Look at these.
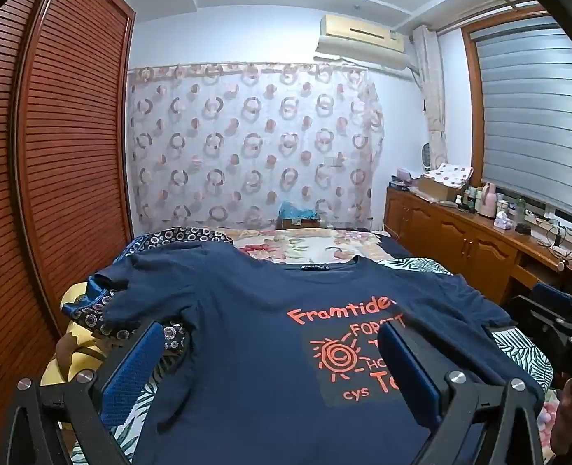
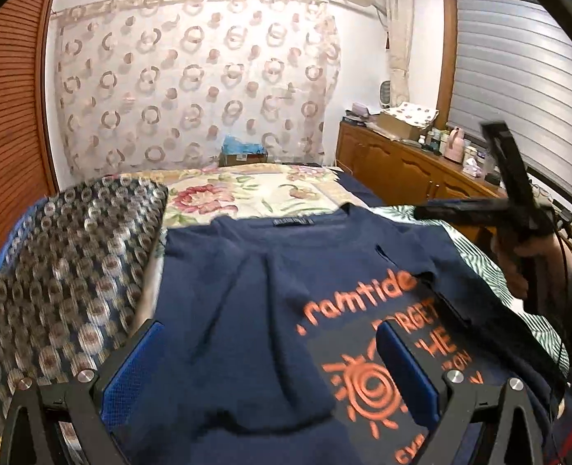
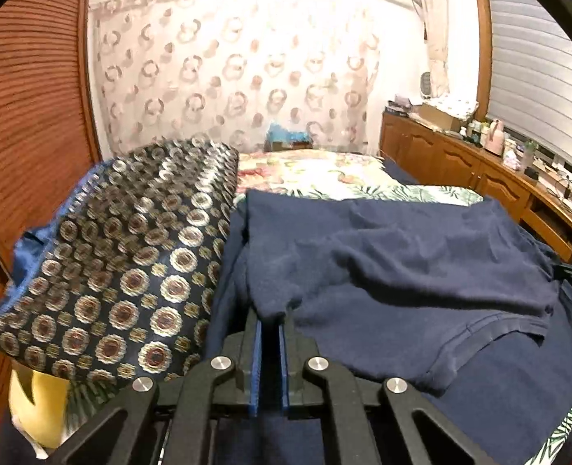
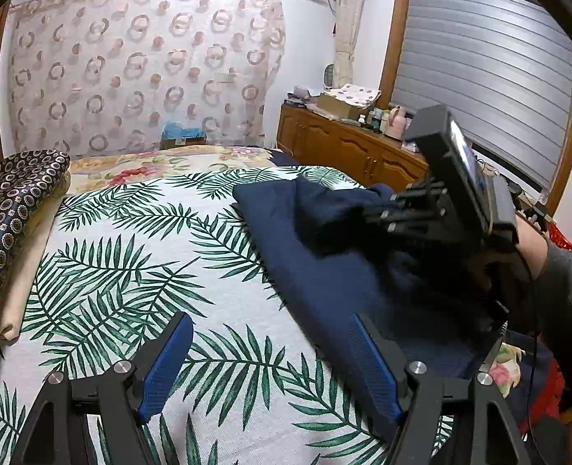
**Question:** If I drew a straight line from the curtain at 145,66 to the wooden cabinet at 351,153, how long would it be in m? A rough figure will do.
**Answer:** 1.5 m

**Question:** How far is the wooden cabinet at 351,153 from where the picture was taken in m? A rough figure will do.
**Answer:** 1.5 m

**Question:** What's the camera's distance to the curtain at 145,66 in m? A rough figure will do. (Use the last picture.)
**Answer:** 1.3 m

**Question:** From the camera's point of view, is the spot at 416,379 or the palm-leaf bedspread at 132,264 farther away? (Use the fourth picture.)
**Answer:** the palm-leaf bedspread at 132,264

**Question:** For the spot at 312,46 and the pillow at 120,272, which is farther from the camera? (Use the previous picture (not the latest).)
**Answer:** the spot at 312,46

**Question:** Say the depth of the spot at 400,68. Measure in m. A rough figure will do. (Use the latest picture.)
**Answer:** 1.5 m

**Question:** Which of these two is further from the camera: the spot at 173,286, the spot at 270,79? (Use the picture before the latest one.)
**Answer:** the spot at 270,79

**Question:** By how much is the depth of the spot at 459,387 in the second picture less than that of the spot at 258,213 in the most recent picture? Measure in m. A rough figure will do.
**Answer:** 0.2 m

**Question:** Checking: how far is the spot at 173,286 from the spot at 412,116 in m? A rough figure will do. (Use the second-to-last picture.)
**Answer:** 2.0 m

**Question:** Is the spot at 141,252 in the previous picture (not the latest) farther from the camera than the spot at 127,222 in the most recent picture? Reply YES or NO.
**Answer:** NO

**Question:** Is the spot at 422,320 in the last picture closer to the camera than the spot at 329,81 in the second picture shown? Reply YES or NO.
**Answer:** YES

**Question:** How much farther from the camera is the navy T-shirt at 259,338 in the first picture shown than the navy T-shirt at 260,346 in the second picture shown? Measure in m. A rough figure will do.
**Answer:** 0.1 m

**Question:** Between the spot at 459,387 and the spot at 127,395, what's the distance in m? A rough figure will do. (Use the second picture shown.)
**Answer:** 0.1 m

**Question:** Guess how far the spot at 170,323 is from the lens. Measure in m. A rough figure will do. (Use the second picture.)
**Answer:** 0.2 m

